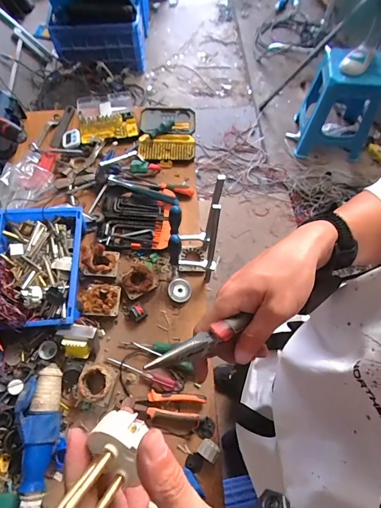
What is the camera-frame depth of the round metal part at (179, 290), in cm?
85.1
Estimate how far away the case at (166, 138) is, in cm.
107.9
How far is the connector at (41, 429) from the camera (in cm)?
66.9
